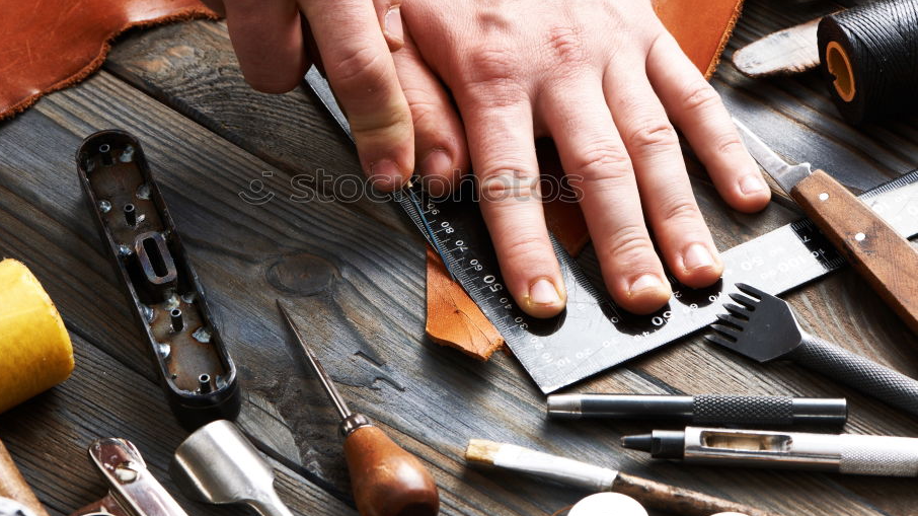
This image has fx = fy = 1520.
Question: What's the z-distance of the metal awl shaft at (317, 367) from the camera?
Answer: around 549 millimetres

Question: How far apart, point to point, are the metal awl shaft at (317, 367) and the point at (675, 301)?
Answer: around 142 millimetres

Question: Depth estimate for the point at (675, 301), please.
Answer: around 585 millimetres

